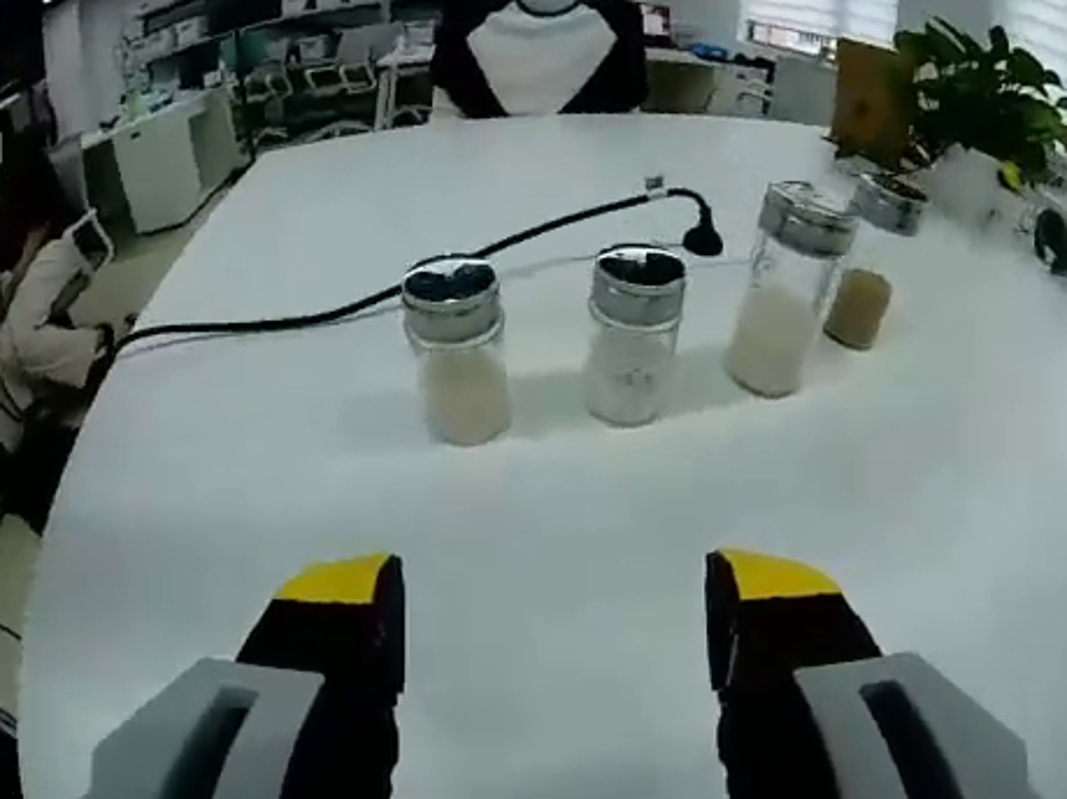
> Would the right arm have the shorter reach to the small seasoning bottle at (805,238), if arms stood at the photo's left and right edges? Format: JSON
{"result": "yes"}
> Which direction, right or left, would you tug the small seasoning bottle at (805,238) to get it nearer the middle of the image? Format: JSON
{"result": "left"}
